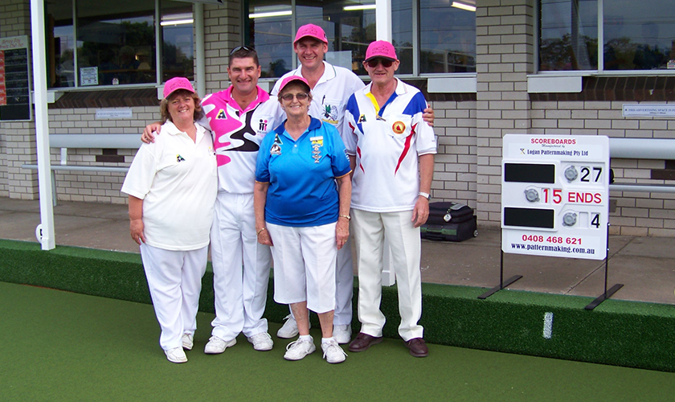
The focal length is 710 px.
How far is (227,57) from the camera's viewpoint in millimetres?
8617

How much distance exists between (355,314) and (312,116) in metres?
1.46

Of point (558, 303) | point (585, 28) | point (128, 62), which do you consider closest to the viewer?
point (558, 303)

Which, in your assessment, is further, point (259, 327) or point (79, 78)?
point (79, 78)

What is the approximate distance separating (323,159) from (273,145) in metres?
0.32

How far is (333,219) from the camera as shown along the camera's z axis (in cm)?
427

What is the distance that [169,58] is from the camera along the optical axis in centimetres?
912

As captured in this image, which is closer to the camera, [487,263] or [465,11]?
[487,263]

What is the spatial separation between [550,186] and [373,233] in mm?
1221

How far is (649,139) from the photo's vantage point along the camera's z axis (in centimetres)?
644

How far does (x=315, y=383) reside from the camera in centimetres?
404

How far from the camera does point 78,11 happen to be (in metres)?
9.66

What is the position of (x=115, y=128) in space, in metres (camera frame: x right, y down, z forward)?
(-2.97, -0.97, 9.51)

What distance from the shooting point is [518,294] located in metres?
4.60

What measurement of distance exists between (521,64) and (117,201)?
564cm

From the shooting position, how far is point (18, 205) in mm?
9766

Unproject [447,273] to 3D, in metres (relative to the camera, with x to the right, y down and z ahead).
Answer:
(0.84, 0.56, 5.44)

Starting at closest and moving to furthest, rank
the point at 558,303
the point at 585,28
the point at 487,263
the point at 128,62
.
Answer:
the point at 558,303 → the point at 487,263 → the point at 585,28 → the point at 128,62

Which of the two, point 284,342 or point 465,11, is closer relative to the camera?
point 284,342

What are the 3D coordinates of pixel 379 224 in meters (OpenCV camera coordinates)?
(0.26, 0.15, 4.41)

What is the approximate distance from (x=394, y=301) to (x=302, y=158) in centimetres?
128

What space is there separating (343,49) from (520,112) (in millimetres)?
2218

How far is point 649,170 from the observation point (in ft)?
21.6
